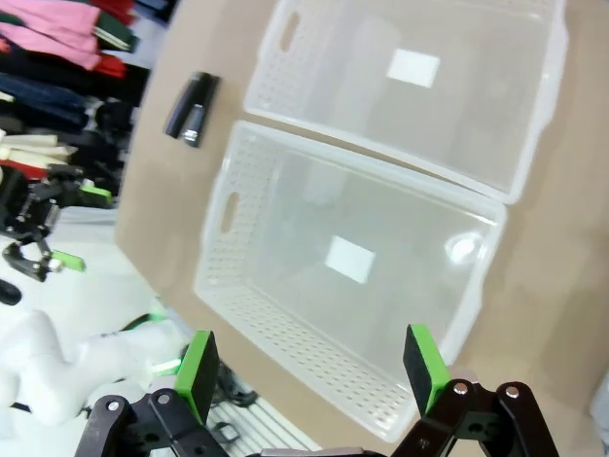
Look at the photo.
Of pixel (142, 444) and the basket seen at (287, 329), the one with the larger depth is the basket seen at (287, 329).
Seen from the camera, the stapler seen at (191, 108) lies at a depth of 500 mm.
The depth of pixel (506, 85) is 270 mm.
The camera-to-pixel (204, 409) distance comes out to 107 mm.
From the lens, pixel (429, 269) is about 317 mm away.
